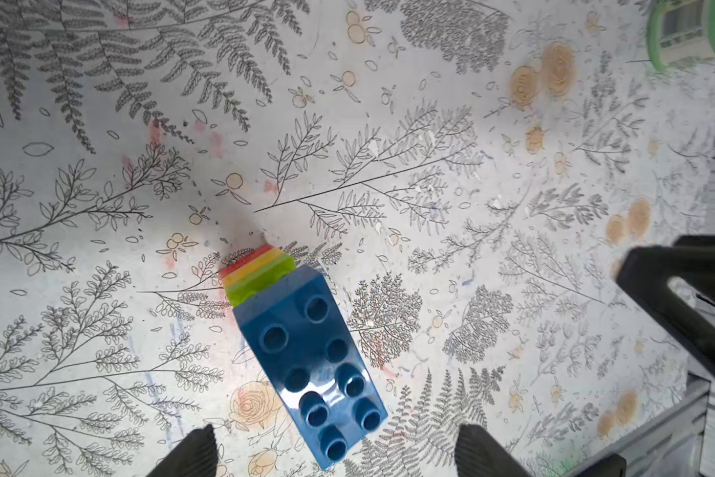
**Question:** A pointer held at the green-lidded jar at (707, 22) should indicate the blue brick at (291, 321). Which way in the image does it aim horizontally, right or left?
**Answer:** left

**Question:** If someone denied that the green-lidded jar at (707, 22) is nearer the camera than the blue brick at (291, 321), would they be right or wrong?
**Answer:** right

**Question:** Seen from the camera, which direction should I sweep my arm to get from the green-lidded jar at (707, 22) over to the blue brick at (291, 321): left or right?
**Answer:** left

